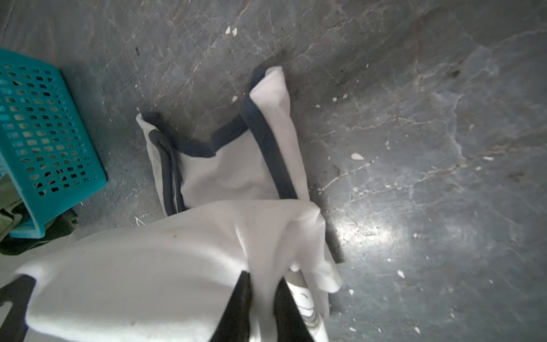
What is the remaining forward travel for the fingers to reach the teal basket at (x=48, y=157)?
1: 0.187 meters
2: 0.526 meters
3: 0.313 meters
4: 0.884 meters

1

How far left/right must the TCP travel to sit in line with the teal basket at (x=48, y=157)?
1: 0.293 meters to the right
2: 0.293 meters to the left

2

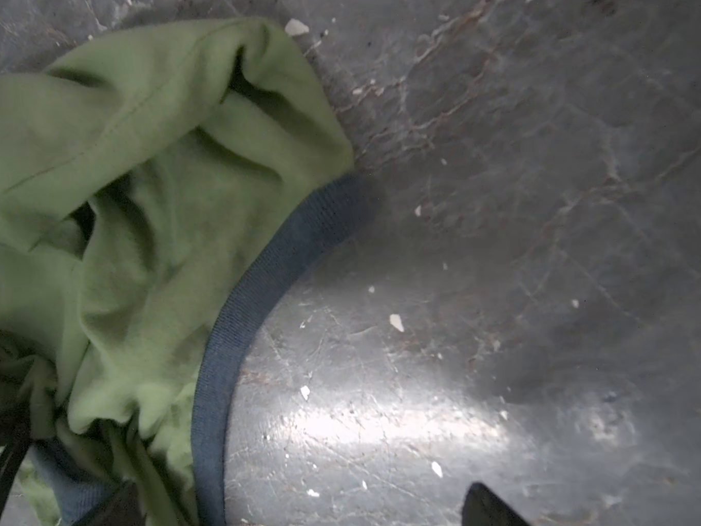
What is the remaining forward travel for the fingers to reach the green cloth at (x=176, y=134)?
1: 0.040 meters
2: 0.133 meters
3: 0.073 meters
4: 0.022 meters

3

How far left/right must the TCP travel to sit in line with the green cloth at (x=176, y=134)?
1: 0.044 meters to the left
2: 0.044 meters to the right

1

